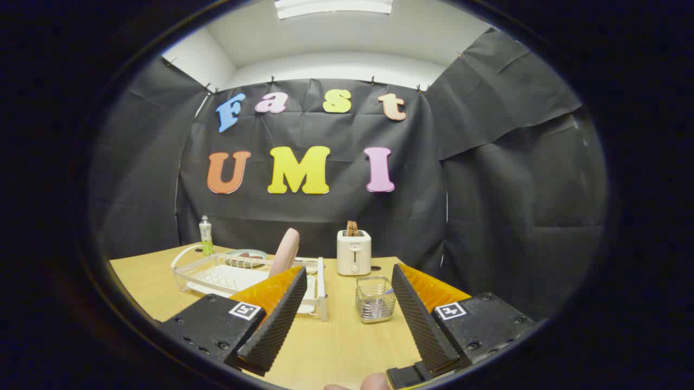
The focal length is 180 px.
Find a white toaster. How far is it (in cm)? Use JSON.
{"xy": [353, 252], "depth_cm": 55.6}
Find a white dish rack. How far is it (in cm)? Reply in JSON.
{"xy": [217, 273], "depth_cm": 38.7}
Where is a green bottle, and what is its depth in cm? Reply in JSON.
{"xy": [206, 235], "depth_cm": 57.0}
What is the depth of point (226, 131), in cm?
85.2
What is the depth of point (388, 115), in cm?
101.6
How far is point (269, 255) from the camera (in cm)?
75.0
